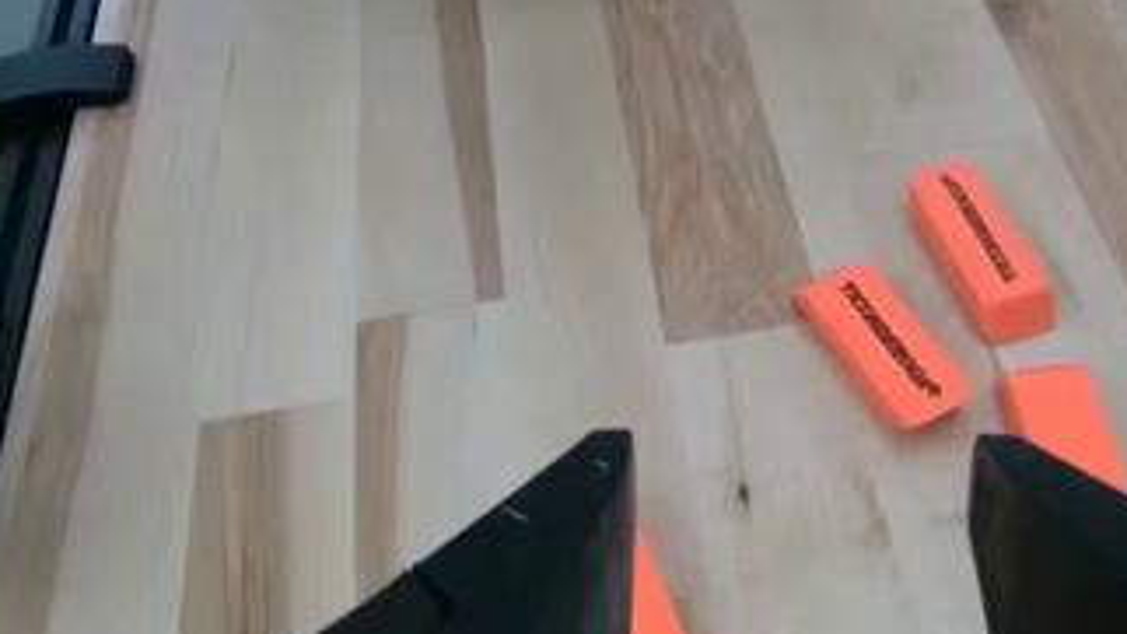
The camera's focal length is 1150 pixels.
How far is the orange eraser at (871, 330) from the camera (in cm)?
32.7
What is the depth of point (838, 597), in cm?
27.5
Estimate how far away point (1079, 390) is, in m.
0.294
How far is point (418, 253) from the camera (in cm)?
34.4
